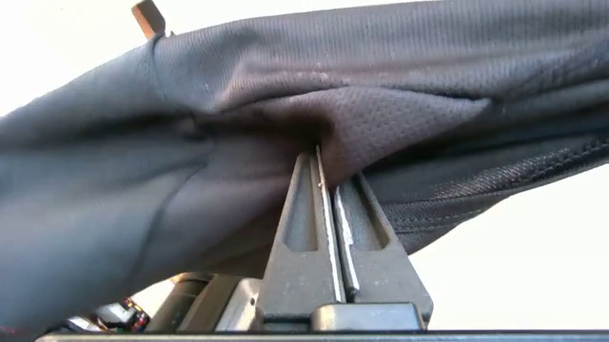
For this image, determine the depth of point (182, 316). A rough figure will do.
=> Around 36 cm.
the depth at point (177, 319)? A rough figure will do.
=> Around 36 cm.
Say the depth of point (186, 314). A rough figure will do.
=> Around 35 cm.
